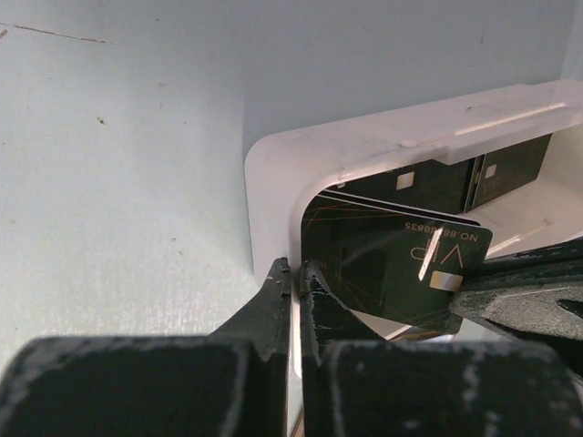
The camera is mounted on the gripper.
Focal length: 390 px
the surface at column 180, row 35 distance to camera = 5.5 in
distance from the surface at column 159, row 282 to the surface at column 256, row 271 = 1.8 in
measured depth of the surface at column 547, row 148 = 11.5 in
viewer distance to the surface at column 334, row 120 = 7.5 in
